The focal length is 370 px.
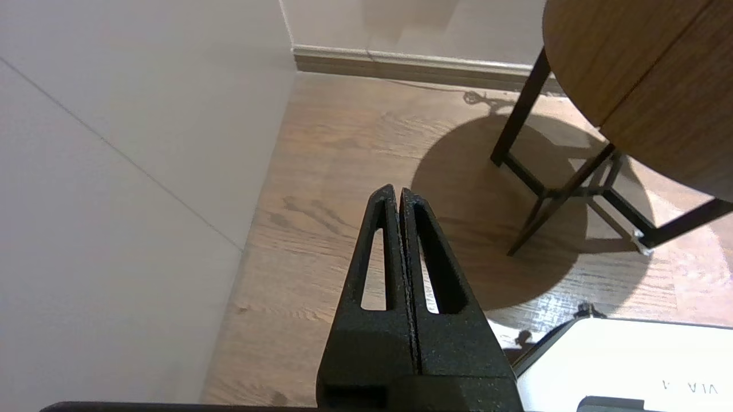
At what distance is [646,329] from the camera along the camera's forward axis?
471mm

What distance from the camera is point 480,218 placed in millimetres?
787

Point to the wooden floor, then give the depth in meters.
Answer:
(344, 172), 0.823 meters

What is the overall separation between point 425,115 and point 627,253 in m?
0.513

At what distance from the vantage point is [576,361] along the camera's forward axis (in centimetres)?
46.9

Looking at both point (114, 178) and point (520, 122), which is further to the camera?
point (520, 122)

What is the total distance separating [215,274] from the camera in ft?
2.176

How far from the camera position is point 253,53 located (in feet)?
2.319

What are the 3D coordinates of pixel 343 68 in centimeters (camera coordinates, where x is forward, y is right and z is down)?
(92.0, -5.6, -34.4)

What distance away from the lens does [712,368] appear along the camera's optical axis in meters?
0.448

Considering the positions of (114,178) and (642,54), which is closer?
(642,54)

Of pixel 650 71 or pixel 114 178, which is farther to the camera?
pixel 114 178

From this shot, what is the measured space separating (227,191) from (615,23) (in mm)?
591

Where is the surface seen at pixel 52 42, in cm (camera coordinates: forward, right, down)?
(33.2, -27.9, -14.8)

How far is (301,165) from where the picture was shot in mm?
832

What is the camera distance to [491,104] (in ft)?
2.931

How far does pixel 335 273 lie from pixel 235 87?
0.386 meters

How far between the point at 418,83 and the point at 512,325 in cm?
58.8
